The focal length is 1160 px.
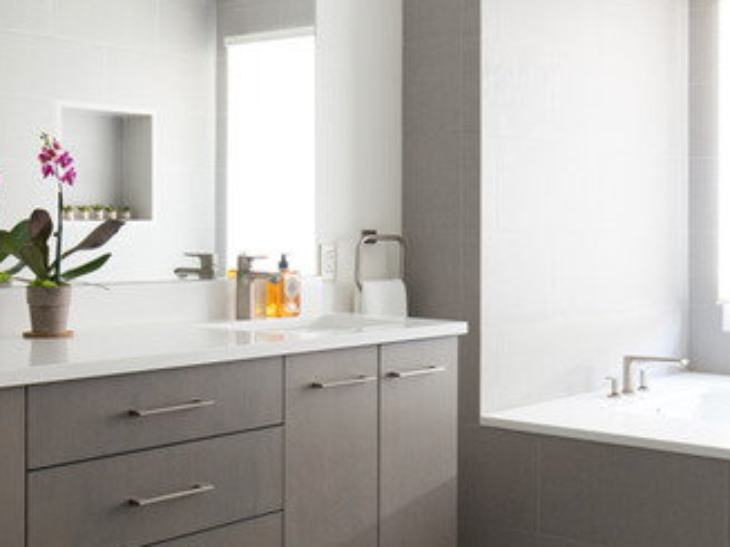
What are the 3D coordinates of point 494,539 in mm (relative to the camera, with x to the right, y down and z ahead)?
(386, 792, 3446)

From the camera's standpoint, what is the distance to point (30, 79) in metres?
2.77

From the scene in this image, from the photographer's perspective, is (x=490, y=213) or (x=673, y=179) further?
(x=673, y=179)

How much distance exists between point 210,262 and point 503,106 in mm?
995

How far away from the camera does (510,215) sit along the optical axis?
352cm

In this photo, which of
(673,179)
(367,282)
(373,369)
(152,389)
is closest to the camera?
(152,389)

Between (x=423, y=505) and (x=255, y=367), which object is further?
(x=423, y=505)

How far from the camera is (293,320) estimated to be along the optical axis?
3.26 m

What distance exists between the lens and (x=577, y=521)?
323cm

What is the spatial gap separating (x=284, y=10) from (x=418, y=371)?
1065mm

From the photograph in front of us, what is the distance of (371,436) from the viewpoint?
2935 mm

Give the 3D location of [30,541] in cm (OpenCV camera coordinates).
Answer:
(-59, 48, 223)

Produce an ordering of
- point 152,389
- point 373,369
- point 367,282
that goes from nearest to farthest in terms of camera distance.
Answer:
point 152,389 → point 373,369 → point 367,282

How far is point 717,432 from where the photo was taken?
3168 mm

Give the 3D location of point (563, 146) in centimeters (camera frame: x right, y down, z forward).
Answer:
(64, -41, 373)

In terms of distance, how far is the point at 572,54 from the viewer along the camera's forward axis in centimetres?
377

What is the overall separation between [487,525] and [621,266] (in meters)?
1.10

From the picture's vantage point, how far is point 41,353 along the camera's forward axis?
2420 millimetres

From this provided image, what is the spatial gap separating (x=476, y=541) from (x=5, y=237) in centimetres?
162

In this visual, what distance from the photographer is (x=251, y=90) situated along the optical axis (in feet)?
10.5

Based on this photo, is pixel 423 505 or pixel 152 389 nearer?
pixel 152 389

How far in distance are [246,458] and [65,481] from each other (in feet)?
1.46

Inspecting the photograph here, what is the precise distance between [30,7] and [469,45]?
1.25 meters
